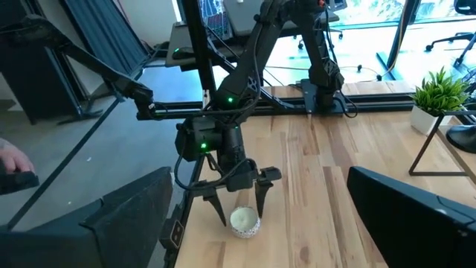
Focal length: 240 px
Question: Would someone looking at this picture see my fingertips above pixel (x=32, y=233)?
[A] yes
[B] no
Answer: [A]

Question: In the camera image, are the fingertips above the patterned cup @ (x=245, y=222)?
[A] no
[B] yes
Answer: [B]

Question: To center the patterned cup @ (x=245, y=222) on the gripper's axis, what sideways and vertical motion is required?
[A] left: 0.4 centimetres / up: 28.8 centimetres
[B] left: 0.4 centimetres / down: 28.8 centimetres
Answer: [B]

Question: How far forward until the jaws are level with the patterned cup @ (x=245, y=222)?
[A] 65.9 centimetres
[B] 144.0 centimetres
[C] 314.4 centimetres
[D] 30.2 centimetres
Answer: [D]

